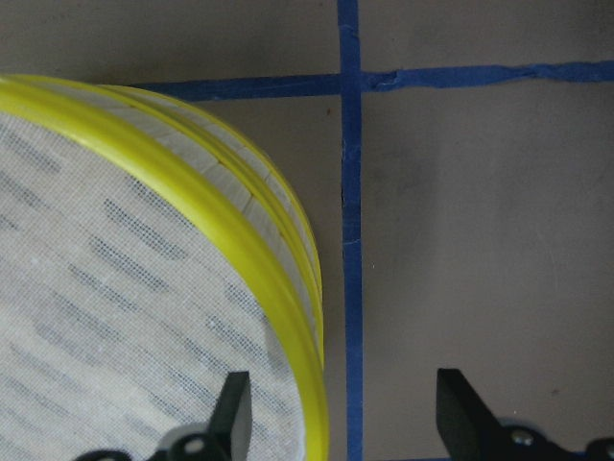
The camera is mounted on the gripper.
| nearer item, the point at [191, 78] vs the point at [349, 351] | The point at [191, 78] |
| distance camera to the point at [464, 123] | 9 in |
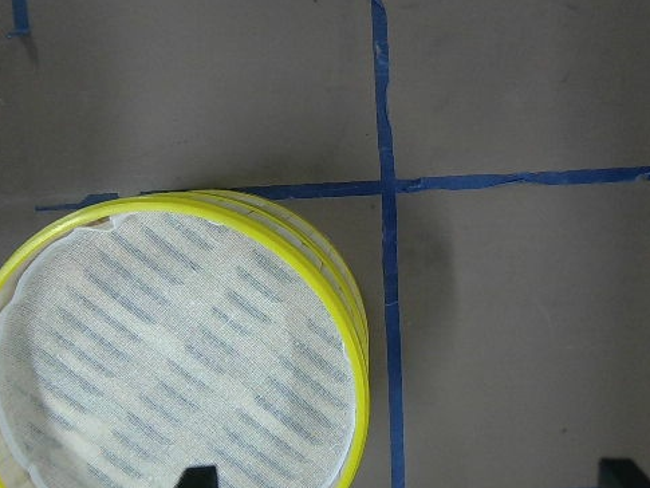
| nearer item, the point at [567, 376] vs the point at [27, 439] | The point at [27, 439] |
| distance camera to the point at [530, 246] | 17 in |
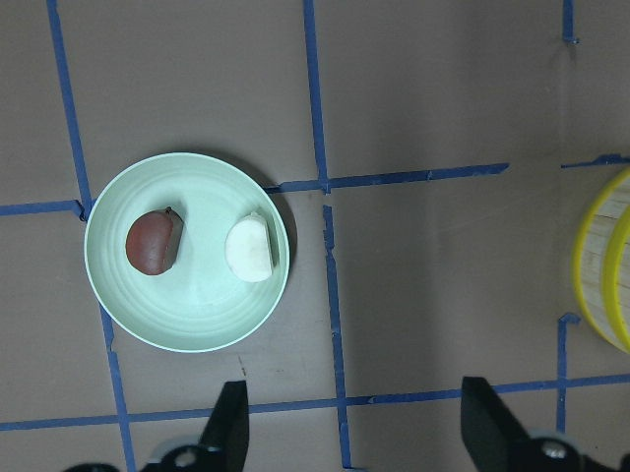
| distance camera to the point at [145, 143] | 18 in |
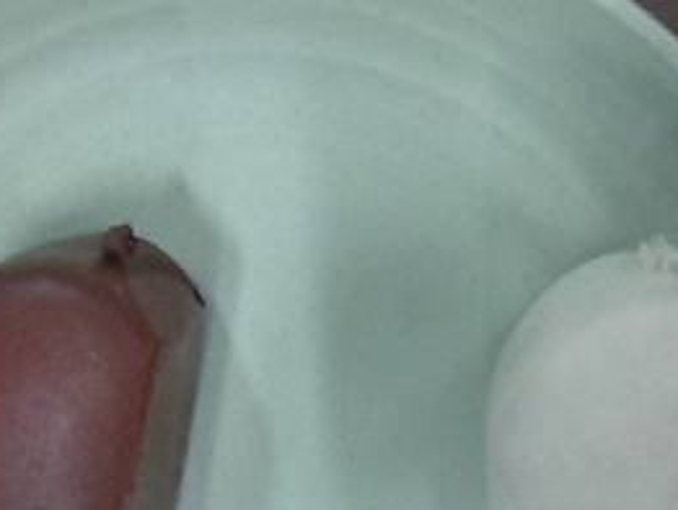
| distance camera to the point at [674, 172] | 7 in |
